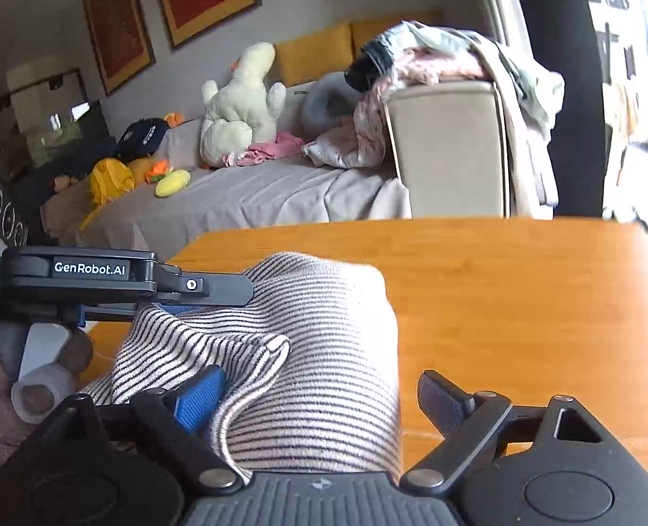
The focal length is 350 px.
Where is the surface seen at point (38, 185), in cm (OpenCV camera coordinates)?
(-199.8, -59.7, 183.7)

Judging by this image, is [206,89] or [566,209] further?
[206,89]

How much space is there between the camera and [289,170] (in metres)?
1.060

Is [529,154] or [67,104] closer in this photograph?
[529,154]

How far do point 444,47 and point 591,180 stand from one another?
2.465 ft

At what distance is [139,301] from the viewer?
5.67 inches

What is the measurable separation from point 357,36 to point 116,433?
1585 mm

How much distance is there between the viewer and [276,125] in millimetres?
1373

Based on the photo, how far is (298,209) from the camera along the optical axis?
88.4 cm

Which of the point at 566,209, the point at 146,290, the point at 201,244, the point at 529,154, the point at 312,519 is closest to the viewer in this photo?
the point at 312,519

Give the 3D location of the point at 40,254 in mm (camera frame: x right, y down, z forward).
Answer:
(-120, -6, 115)

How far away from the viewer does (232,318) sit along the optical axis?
0.538 ft

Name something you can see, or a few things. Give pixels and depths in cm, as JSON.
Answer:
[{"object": "sofa", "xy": [246, 199], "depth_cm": 99.2}, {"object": "table", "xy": [530, 293], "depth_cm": 23.0}]

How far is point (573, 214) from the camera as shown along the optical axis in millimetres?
1005

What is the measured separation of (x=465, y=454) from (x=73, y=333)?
203 millimetres

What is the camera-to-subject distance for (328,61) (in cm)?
134.5

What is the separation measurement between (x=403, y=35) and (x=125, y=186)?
1.728m

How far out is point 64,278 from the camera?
120mm
